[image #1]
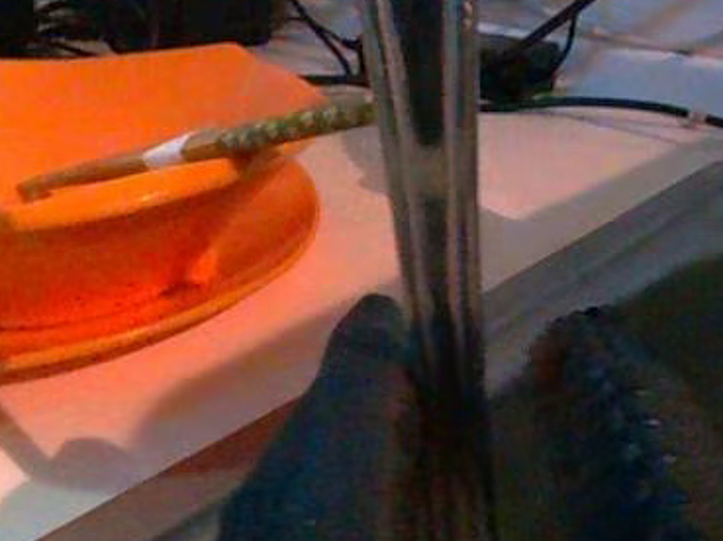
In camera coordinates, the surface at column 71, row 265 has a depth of 22 centimetres.
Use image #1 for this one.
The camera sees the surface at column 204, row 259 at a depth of 27 centimetres.
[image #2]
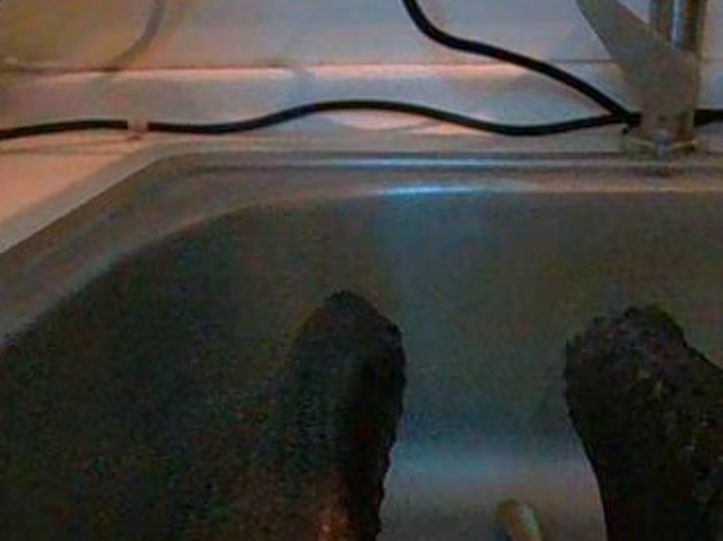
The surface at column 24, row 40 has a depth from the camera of 49 centimetres.
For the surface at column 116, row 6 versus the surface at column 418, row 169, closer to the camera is the surface at column 418, row 169.
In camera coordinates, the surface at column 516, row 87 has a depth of 44 centimetres.
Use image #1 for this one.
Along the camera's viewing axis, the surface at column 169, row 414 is 23 centimetres out.
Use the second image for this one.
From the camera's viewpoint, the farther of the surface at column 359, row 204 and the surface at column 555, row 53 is the surface at column 555, row 53.
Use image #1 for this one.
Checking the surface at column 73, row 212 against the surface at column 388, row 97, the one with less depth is the surface at column 388, row 97.
